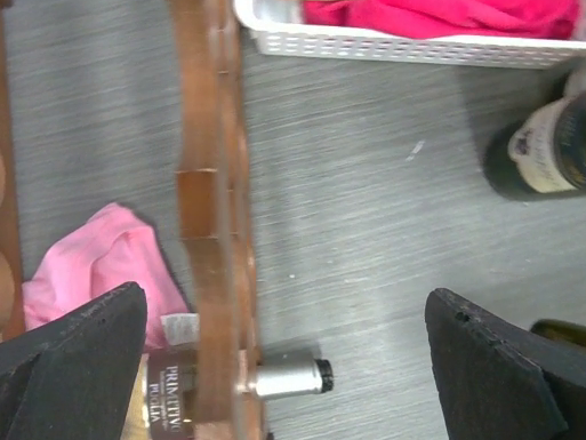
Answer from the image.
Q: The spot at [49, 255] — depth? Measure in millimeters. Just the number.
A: 411
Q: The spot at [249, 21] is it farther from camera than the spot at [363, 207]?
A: No
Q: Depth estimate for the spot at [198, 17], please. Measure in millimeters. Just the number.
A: 199
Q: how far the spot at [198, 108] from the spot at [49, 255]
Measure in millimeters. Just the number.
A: 276
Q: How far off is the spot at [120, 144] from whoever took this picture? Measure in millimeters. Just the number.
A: 445
